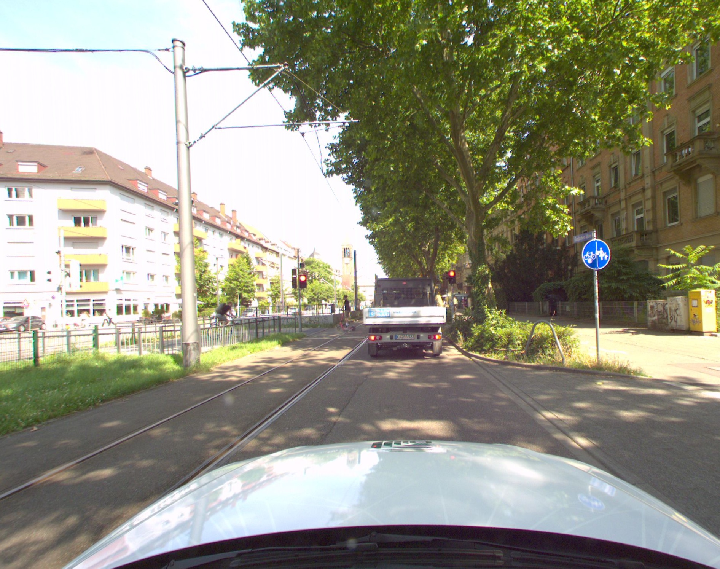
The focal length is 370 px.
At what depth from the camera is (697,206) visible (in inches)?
684

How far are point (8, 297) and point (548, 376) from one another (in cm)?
5267

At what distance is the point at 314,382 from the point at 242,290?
154 ft

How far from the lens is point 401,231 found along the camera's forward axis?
22070mm

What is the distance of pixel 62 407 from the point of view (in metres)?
5.82

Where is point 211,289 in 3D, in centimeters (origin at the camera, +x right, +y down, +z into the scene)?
(-1613, 61, 4269)

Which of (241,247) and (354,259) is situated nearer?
(354,259)

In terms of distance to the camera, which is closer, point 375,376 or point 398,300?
point 375,376

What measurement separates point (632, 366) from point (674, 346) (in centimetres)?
335

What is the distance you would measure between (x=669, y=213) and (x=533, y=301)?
11323mm

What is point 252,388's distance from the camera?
6.97 metres

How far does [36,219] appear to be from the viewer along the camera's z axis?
139ft

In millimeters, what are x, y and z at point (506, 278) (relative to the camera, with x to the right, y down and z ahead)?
(12041, -459, 29078)

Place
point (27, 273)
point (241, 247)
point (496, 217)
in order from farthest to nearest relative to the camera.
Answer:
point (241, 247) > point (27, 273) > point (496, 217)

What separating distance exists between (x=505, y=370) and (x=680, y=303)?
7.66 meters

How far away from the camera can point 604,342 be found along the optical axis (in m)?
10.3

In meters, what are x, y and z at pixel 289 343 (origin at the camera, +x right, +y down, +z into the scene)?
(-2.67, 2.32, 14.78)

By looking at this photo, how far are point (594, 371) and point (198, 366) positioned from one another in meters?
8.43

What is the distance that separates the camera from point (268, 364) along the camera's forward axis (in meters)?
9.86

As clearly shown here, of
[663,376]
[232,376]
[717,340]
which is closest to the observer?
[663,376]

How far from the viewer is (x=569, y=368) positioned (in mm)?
6746

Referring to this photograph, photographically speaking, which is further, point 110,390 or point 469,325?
point 469,325

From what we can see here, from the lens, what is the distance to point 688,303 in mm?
10252
